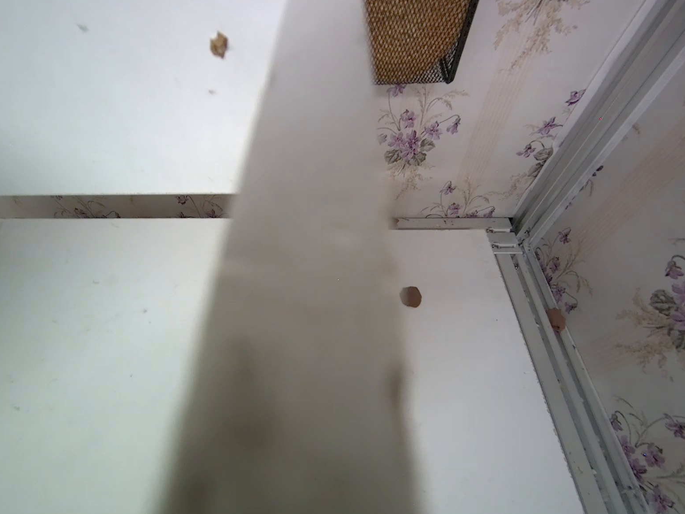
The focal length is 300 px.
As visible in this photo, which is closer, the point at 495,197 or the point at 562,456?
the point at 562,456

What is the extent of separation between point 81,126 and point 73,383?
8.3 centimetres

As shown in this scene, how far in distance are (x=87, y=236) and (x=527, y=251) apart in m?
0.580

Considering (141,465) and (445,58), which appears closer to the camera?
(141,465)

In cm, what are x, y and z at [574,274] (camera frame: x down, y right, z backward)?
(2.4, 33.9, -46.2)

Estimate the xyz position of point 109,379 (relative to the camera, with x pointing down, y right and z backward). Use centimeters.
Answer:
(4.1, -8.3, -10.0)

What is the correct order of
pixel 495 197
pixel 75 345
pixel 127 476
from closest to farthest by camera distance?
pixel 127 476 → pixel 75 345 → pixel 495 197

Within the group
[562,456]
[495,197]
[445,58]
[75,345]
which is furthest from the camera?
[495,197]

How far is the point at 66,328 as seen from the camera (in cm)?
11.3

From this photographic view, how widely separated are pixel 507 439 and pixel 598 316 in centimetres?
21.5

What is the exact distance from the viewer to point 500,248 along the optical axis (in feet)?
1.667

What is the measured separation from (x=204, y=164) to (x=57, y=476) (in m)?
0.099

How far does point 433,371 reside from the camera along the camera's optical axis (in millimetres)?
373

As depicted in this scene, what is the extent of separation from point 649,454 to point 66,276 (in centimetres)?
55.9

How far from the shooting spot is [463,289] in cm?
43.6

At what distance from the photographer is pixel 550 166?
45.7 centimetres

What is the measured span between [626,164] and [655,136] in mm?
38

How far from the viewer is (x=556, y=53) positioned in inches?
13.64

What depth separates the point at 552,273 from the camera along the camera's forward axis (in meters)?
0.502

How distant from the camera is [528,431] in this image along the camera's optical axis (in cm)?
34.3

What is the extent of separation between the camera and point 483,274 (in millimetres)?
451

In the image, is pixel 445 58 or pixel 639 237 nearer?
pixel 445 58

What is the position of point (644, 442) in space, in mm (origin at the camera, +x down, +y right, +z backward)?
(196, 341, -364)
